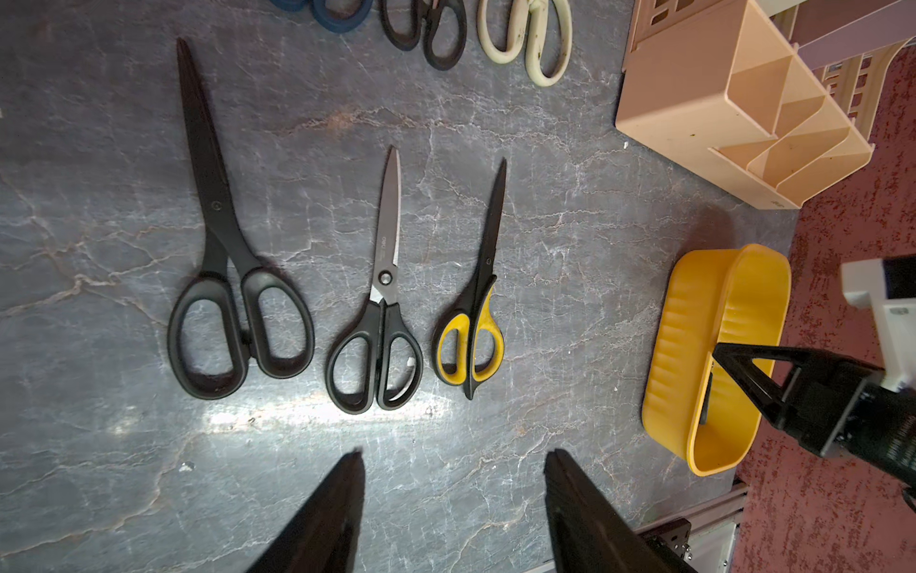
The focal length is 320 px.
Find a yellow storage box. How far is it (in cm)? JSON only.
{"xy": [752, 271], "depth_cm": 39.3}
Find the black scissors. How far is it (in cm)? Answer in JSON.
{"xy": [469, 317], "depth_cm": 25.2}
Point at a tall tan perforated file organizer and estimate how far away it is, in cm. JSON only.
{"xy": [723, 100], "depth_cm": 22.7}
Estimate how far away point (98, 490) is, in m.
0.171
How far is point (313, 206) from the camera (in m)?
0.200
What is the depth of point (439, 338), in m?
0.241
